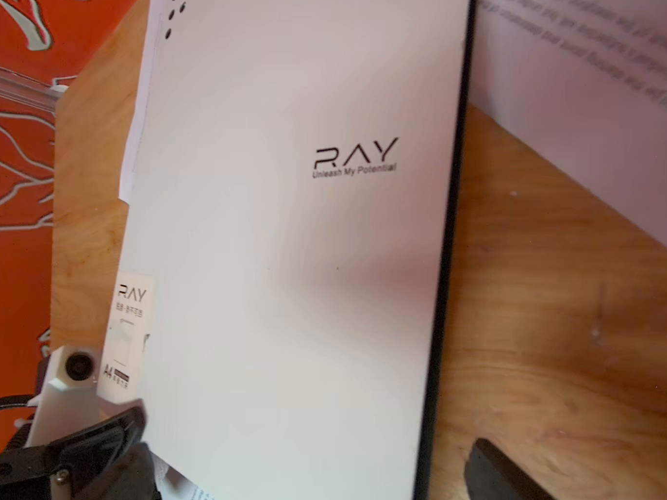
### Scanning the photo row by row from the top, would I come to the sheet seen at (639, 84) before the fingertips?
Yes.

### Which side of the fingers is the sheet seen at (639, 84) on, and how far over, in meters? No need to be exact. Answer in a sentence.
The lateral move that lines the hand up with the sheet seen at (639, 84) is 0.10 m right.

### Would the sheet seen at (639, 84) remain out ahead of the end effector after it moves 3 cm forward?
Yes.

